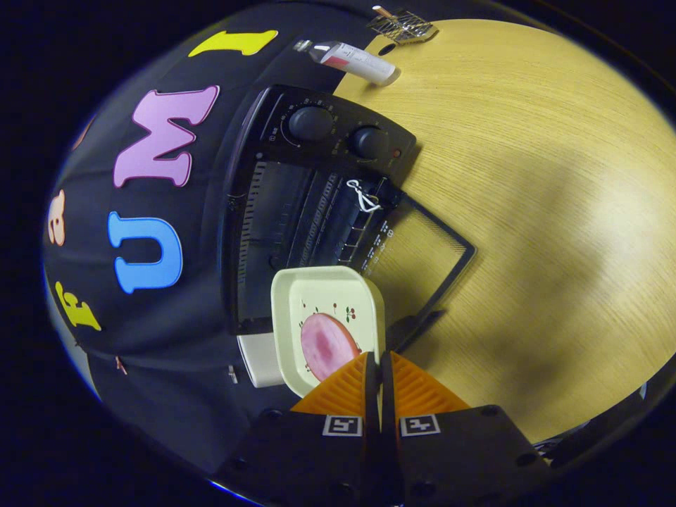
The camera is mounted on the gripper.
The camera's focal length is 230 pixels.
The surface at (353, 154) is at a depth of 20.8 centimeters.
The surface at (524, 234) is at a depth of 15.5 centimeters.
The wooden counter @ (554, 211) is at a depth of 12.7 centimeters.
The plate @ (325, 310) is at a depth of 19.9 centimeters.
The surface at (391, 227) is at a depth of 30.3 centimeters.
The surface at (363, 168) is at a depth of 22.8 centimeters.
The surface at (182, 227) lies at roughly 62.2 centimeters from the camera.
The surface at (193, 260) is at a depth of 70.5 centimeters.
